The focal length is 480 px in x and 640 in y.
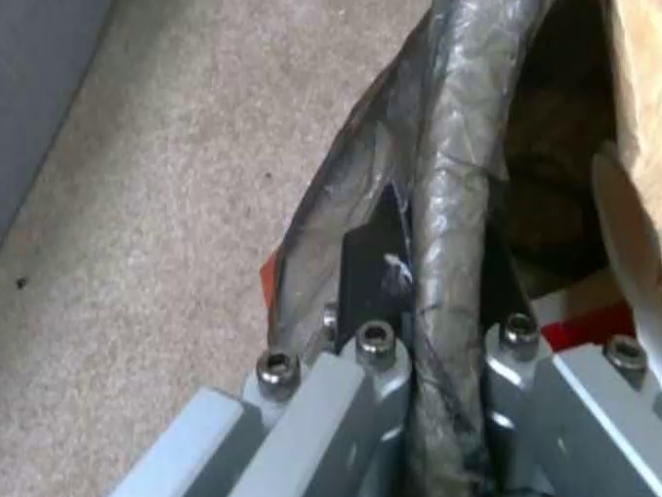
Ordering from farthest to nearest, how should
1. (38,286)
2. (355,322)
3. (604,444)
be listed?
(38,286)
(355,322)
(604,444)

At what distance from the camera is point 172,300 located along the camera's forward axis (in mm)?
407

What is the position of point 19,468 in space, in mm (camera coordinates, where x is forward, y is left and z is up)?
(376, 238, -126)

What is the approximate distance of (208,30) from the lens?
527mm

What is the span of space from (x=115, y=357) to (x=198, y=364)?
0.071 meters

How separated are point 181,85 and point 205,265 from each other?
167mm

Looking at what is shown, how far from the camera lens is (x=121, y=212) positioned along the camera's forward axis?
0.444 metres

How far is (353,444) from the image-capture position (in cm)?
8.3

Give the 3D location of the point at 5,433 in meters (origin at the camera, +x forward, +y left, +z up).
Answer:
(0.385, 0.255, -0.108)

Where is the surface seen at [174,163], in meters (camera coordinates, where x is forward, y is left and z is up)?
(0.459, 0.149, 0.061)

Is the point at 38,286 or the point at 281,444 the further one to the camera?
the point at 38,286

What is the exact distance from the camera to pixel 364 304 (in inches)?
4.26

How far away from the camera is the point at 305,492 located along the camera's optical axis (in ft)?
0.221

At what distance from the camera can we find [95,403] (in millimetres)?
386

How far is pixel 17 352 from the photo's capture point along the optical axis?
40.8 cm

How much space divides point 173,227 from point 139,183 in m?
0.056

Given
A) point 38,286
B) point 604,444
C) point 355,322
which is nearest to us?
point 604,444

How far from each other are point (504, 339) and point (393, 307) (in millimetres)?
24

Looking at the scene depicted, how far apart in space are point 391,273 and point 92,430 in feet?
1.148

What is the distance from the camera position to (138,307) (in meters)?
0.408

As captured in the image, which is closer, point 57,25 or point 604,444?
point 604,444

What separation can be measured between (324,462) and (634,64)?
0.385ft

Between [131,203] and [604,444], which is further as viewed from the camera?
[131,203]
